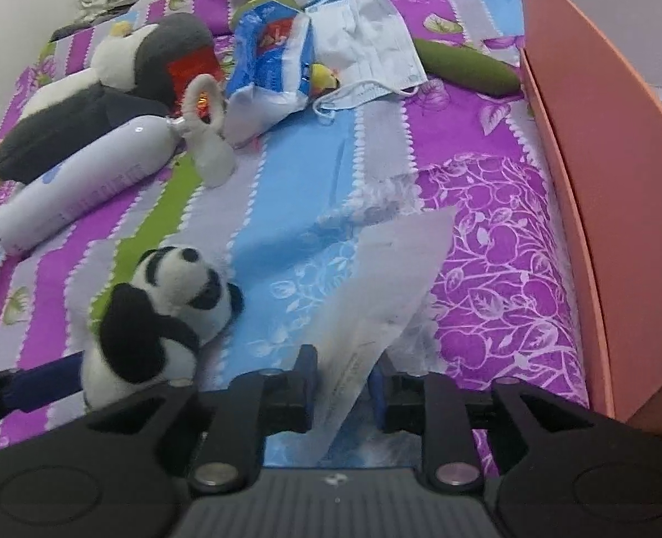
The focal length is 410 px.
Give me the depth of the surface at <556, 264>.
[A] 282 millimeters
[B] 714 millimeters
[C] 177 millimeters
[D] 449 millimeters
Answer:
[C] 177 millimeters
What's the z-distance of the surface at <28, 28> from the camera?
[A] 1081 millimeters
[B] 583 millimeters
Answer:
[A] 1081 millimeters
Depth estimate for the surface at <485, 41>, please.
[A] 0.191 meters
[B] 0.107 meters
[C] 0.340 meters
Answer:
[C] 0.340 meters
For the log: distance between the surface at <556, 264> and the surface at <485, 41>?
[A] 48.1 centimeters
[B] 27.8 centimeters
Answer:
[B] 27.8 centimeters
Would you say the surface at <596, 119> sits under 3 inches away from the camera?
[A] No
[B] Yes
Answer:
[A] No
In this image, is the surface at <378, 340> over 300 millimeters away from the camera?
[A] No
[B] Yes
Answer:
[A] No
